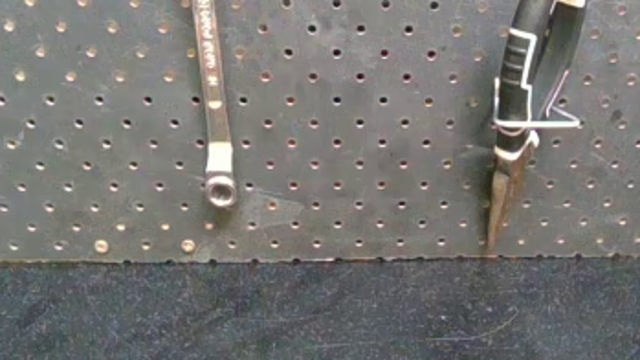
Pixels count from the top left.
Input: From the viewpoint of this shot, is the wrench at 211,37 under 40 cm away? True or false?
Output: True.
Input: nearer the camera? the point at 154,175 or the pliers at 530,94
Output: The pliers at 530,94.
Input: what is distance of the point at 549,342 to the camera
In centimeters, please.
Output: About 31.0 cm.
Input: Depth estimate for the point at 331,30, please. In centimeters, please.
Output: About 32.2 cm.
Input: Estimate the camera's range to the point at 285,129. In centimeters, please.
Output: About 34.5 cm.
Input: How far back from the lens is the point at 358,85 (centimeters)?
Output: About 33.3 cm.
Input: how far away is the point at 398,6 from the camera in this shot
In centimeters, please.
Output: About 31.5 cm.
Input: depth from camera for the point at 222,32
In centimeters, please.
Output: About 32.4 cm.
